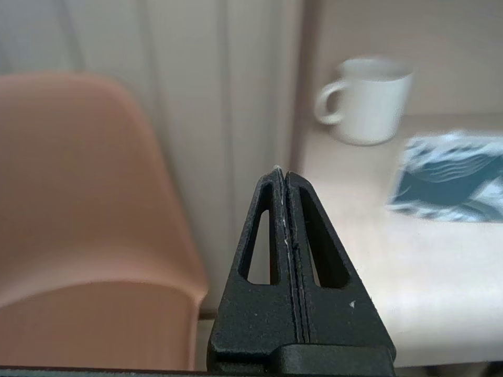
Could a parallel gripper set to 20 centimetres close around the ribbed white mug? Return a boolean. True
